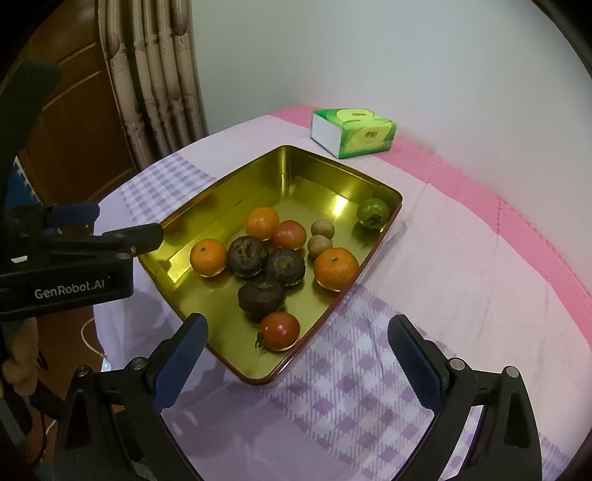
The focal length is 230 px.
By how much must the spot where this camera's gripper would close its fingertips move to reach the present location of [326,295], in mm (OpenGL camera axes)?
(26, -4, -77)

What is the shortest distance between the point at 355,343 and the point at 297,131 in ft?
1.34

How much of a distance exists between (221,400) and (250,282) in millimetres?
104

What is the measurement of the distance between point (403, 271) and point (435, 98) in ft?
1.27

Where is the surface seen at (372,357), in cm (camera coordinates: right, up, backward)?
(6.3, -9.0, -17.0)

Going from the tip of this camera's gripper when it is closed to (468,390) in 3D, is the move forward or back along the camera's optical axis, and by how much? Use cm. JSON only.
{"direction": "back", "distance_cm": 8.0}

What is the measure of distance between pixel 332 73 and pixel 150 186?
19.36 inches

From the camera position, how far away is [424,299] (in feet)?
0.66

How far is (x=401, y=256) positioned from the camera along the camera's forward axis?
234 mm

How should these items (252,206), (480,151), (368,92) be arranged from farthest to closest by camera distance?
1. (368,92)
2. (480,151)
3. (252,206)

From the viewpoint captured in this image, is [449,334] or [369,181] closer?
[449,334]

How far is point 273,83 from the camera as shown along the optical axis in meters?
0.57

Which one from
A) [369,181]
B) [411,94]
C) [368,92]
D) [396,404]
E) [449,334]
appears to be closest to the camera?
[396,404]

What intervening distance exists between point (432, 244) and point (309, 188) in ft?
0.58

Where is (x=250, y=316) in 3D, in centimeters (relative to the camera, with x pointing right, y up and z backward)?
(-4.1, -5.7, -19.1)

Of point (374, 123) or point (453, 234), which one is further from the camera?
point (374, 123)

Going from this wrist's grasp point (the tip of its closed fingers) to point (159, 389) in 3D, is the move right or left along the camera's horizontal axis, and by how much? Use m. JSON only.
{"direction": "left", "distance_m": 0.049}

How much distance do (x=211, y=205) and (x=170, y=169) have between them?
0.19 metres

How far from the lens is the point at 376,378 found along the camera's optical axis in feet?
0.52

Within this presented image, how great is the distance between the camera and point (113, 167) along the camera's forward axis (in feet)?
2.79

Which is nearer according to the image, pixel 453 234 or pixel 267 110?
pixel 453 234

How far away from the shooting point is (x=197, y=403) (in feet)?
0.47

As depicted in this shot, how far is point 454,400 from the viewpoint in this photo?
0.05 meters

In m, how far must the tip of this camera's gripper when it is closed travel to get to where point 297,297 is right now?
0.08

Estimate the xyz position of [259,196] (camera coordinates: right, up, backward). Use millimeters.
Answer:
(-48, 71, -287)

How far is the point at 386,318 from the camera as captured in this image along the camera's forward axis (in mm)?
192

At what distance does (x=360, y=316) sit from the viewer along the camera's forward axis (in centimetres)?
19.4
